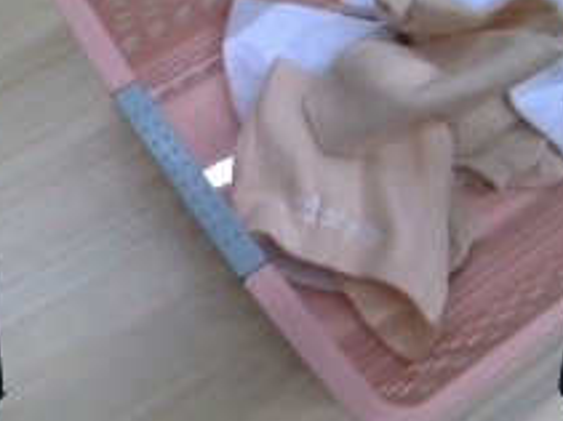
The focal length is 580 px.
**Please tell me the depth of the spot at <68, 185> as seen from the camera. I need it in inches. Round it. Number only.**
11

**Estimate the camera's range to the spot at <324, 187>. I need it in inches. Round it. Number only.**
9

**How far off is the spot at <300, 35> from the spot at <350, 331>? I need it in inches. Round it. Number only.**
6

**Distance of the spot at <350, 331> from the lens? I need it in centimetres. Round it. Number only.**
26

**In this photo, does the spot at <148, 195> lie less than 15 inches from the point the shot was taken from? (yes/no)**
yes

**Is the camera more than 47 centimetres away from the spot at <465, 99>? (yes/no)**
no

